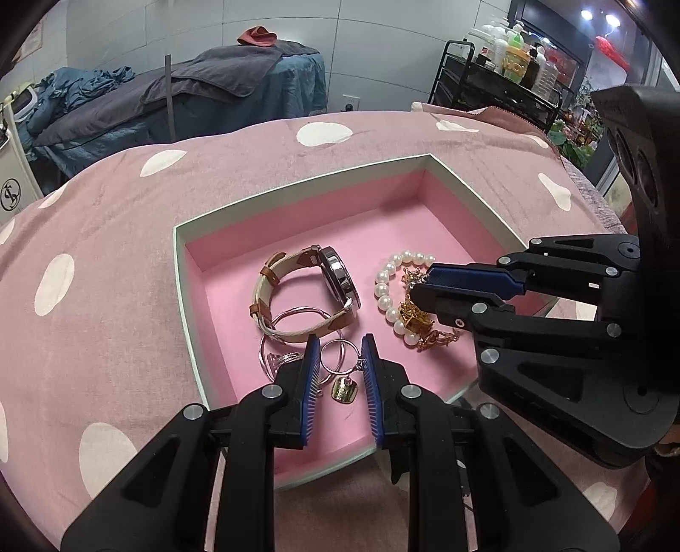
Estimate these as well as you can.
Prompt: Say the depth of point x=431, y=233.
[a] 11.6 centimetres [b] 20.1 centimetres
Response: [b]

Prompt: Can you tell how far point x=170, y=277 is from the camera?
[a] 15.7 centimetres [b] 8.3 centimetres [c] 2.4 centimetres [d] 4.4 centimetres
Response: [a]

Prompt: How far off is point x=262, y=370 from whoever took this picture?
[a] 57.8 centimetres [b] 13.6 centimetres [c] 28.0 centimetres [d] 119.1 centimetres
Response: [b]

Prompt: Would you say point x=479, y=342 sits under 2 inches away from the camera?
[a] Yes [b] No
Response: [b]

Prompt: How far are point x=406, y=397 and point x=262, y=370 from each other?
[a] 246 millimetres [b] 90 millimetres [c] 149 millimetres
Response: [b]

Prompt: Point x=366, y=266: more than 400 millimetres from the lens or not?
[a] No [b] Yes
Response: [a]

